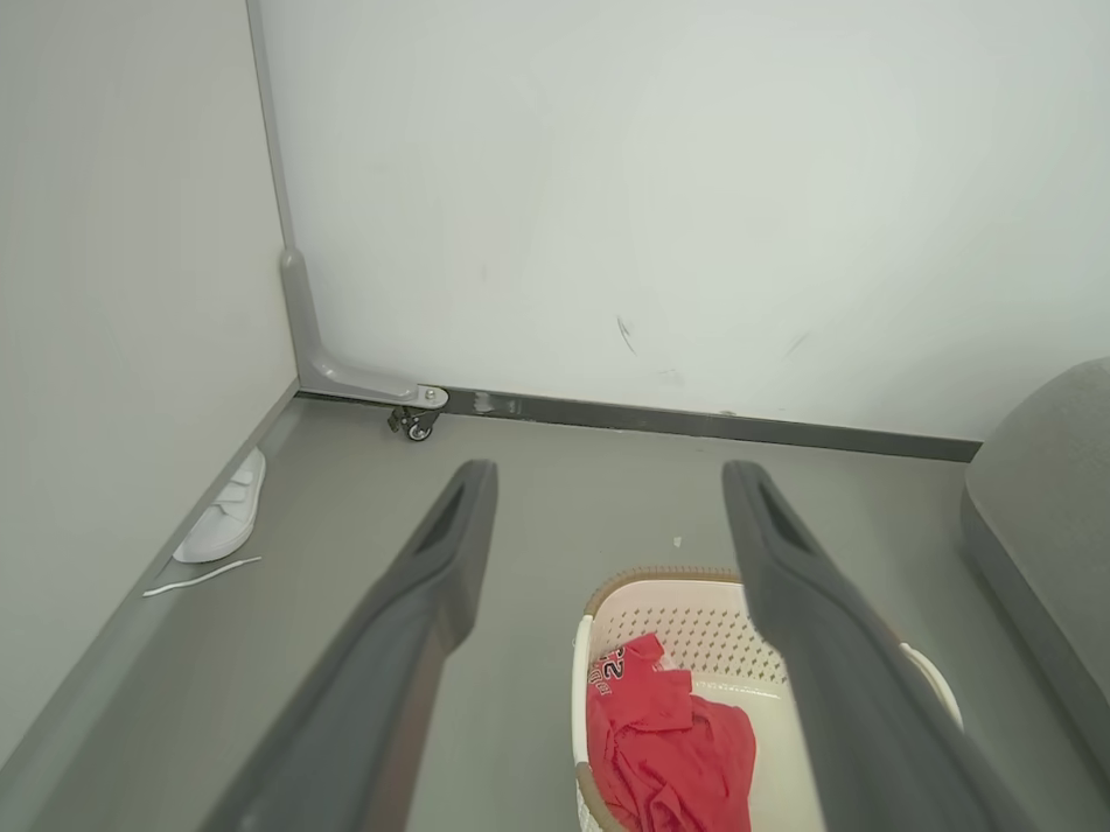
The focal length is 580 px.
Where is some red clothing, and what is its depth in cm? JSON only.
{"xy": [671, 742], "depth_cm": 49.6}
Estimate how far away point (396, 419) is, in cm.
79.7
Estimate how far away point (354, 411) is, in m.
0.855
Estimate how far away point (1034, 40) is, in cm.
62.0
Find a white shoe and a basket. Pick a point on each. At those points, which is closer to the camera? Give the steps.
White shoe: at (225, 524), depth ≈ 62.3 cm
Basket: at (682, 606), depth ≈ 53.5 cm
Depths: 53.5 < 62.3
Closer to the camera: basket
